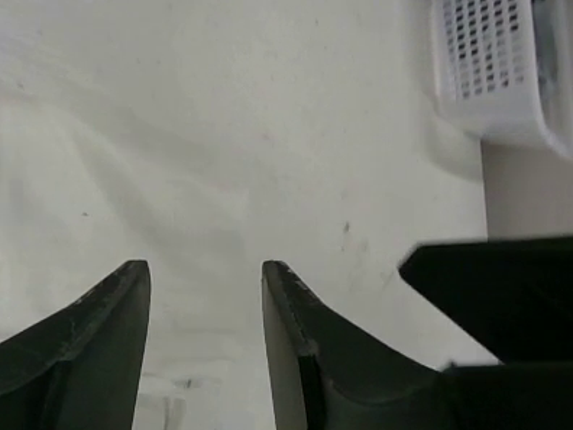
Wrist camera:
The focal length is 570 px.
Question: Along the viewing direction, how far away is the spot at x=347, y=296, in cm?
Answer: approx. 44.1 centimeters

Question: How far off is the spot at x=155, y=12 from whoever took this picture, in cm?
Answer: approx. 29.3 centimeters

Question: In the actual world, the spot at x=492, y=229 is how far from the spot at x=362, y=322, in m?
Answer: approx. 0.400 meters

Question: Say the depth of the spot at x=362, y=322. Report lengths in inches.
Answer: approx. 18.0 inches

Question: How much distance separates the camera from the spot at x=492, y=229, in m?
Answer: approx. 0.787 meters

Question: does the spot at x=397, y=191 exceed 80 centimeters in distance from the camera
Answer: nope

